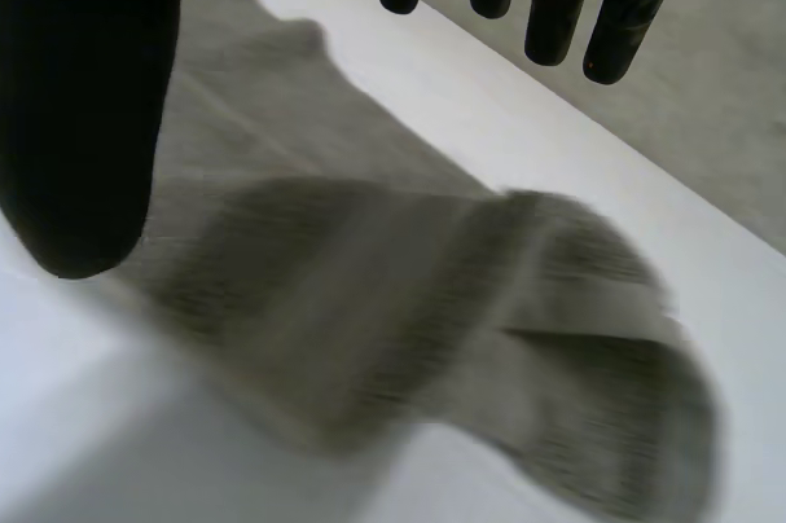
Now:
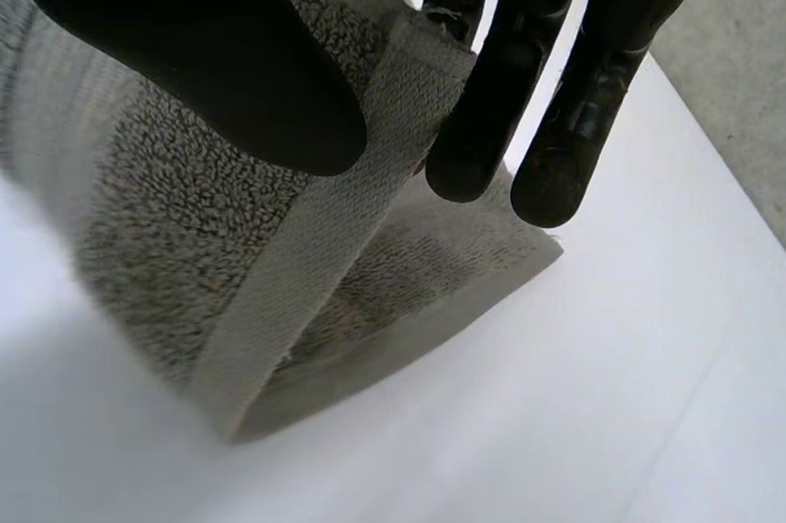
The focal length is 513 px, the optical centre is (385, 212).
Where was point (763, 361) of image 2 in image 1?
out of view
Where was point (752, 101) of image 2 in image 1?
[717, 145]
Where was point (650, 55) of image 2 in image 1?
[608, 131]
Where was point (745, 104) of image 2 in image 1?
[711, 149]
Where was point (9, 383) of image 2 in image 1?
out of view
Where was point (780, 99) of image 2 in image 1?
[740, 136]
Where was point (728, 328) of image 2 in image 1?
out of view
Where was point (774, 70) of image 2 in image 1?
[725, 114]
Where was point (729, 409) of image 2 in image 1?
out of view
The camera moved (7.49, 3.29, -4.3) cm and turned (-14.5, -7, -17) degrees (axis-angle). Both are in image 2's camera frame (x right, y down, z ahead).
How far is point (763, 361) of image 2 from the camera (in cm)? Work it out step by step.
In image 1: out of view, so can't triangulate
Estimated depth ≈ 44.8 cm
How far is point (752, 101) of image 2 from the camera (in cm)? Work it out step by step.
In image 1: (717, 145)
Lens distortion: small
Without the rotation = (717, 145) rotated by (14.5, 7, 17) degrees = (858, 122)
Disparity in x = 858 - 752 = 106 px
Pixels from centre = 858 - 385 = 473 px
Depth = (focal length · move right - pixels from centre · move ahead) / disparity = (513 · 7.49 - 473 · (-4.3)) / 106 = (3842.37 - (-2033.9)) / 106 = 5876.27 / 106 = 55.4 cm
